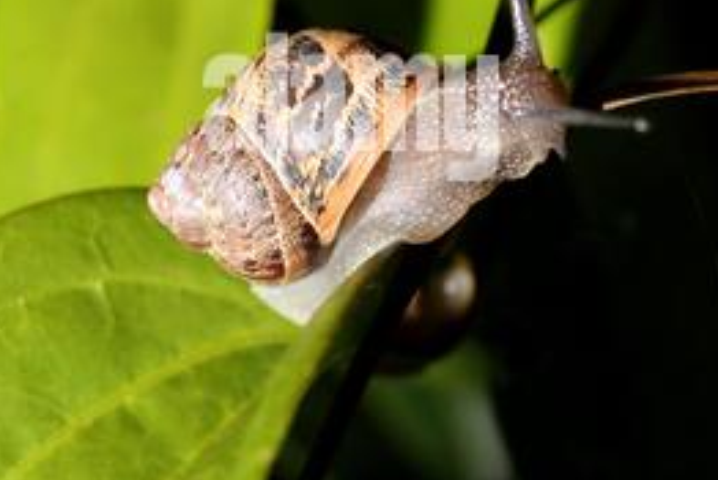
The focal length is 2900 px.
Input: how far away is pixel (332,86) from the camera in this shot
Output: 28.9 cm.
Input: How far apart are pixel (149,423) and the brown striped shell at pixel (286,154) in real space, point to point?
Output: 4.5 cm.
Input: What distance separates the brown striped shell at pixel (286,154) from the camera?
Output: 29.3 cm.
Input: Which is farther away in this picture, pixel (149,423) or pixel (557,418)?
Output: Pixel (557,418).
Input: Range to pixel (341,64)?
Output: 28.7 cm.
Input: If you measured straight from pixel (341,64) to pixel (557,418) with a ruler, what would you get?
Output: 5.4 cm.
